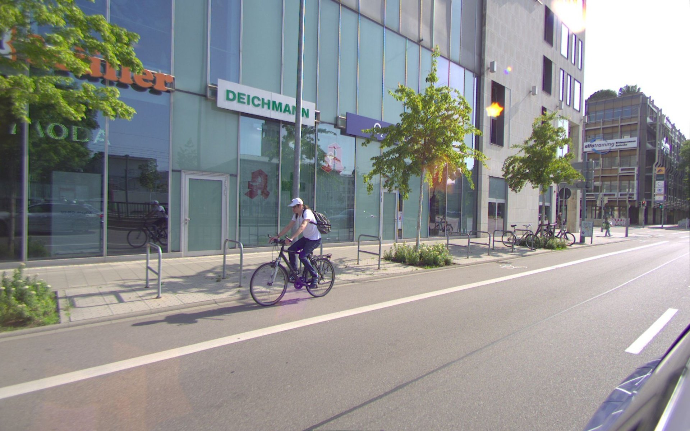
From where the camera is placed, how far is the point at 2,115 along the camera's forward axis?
337 inches

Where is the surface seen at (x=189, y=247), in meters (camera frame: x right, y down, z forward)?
(-4.37, 1.01, 10.33)

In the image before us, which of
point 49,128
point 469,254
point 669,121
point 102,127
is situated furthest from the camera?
point 669,121

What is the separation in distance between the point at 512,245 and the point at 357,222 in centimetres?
774

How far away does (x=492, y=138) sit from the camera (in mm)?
21084

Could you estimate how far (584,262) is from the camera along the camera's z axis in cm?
1160

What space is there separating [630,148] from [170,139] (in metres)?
72.1

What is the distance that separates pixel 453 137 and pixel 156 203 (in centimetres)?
859

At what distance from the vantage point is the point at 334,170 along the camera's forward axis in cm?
1743

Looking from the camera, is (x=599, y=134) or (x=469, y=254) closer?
(x=469, y=254)

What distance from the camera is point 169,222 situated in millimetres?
9957

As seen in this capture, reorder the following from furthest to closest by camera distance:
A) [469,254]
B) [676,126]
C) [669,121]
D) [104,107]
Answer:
[676,126] > [669,121] > [469,254] > [104,107]

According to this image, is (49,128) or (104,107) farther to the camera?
(49,128)

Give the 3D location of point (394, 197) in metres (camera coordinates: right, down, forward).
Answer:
(2.42, -0.59, 15.98)

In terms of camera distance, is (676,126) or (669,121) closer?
(669,121)

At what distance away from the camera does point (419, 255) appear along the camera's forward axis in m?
10.9

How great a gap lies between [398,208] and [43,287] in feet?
41.8

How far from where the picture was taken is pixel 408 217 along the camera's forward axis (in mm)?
16647

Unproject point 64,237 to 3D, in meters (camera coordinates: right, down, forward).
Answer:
(-6.67, 0.60, 8.62)

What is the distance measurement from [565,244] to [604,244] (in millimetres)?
3422

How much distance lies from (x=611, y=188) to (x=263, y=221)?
6945cm

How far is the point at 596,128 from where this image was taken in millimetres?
62414

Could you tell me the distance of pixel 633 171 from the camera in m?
57.6
